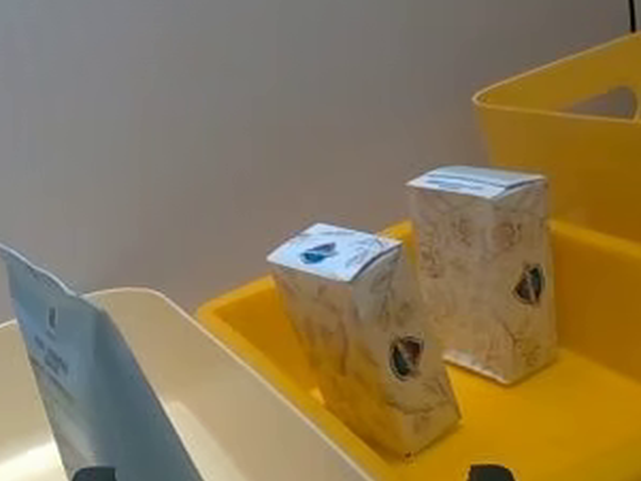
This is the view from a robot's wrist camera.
- Distance from camera to pixel (47, 181) minus distance to pixel (392, 352): what is it? In millimetres, please.
- 93 mm, approximately.
- I want to know how far pixel (96, 392) is from the camera. In millimetres, please.
- That's 183 mm.
- What's the camera's distance to pixel (478, 399)? In millimetres, please.
- 415 mm, roughly.
- the depth at pixel (365, 160)? In millimetres, please.
- Depth: 536 mm.
- Camera distance of pixel (614, 54)? In millimetres, please.
- 573 mm, roughly.
- Camera distance of pixel (256, 75)? In millimetres, please.
- Estimated at 493 mm.
